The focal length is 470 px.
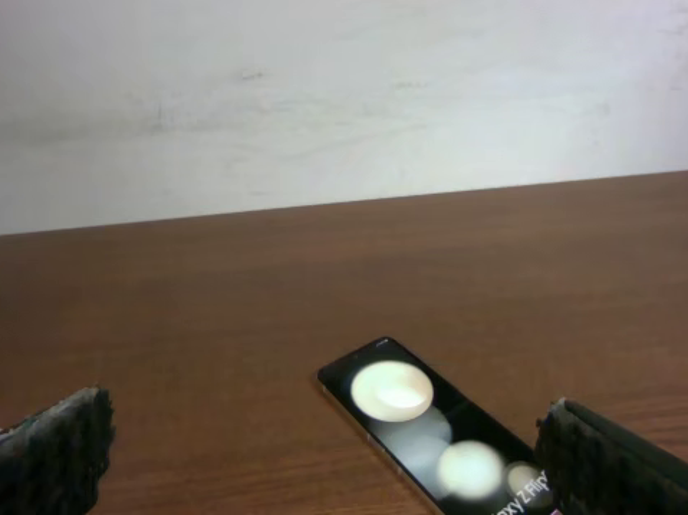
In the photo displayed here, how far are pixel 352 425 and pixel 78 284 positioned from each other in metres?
0.342

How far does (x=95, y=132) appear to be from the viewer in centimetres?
55.3

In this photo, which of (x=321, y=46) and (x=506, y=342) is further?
(x=321, y=46)

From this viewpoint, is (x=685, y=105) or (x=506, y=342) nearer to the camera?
(x=506, y=342)

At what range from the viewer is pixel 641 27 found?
21.92 inches

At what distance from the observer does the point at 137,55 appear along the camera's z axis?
0.518 meters

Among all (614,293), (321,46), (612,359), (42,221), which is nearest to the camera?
(612,359)

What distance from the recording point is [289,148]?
1.920 ft

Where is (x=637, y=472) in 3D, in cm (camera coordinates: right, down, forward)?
(4.4, 3.3, 7.1)

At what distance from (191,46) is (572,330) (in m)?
0.484

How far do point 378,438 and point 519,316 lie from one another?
0.176 m

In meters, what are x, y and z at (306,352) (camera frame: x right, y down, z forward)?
(-0.030, 0.075, 0.371)

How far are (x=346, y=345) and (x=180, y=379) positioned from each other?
0.131m

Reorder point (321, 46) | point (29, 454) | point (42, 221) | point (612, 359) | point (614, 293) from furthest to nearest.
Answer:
point (42, 221) → point (321, 46) → point (614, 293) → point (612, 359) → point (29, 454)

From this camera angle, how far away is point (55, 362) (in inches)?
14.78

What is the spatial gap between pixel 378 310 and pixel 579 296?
17.8cm

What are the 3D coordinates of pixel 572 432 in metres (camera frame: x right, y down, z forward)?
(0.044, 0.033, 0.089)

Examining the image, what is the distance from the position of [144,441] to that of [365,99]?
437 millimetres

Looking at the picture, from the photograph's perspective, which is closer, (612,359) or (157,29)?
(612,359)

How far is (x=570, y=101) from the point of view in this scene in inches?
23.29

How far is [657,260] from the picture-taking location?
0.458 metres

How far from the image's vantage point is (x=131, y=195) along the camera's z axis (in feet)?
1.948

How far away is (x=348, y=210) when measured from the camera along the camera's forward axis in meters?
0.602
